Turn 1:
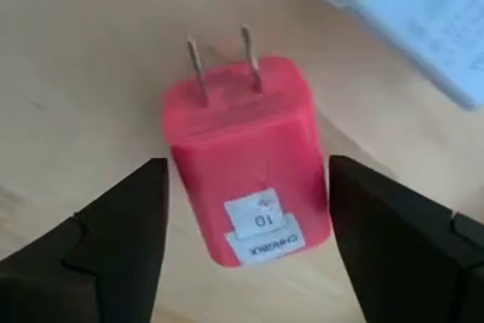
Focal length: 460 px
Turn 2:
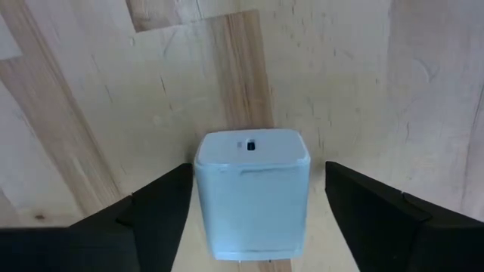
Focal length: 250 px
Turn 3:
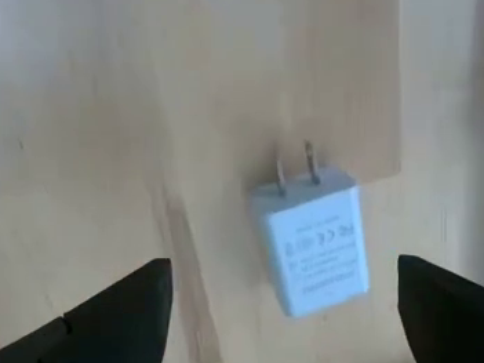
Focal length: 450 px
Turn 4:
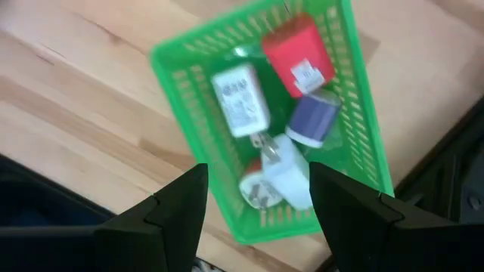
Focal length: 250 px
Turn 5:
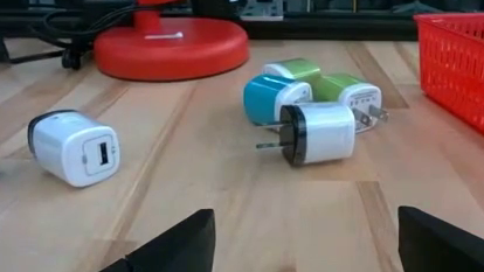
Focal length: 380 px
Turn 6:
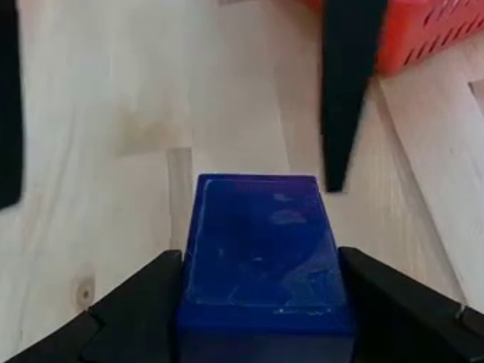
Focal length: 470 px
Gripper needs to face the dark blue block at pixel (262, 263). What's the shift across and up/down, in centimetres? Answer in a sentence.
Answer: Slide 0.3 centimetres left and 0.8 centimetres up.
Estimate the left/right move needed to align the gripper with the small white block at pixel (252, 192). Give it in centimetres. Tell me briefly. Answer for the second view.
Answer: Approximately 0.7 centimetres left.
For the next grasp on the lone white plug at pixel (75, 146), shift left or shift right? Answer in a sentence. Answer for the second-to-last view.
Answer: Pretty sure it's left.
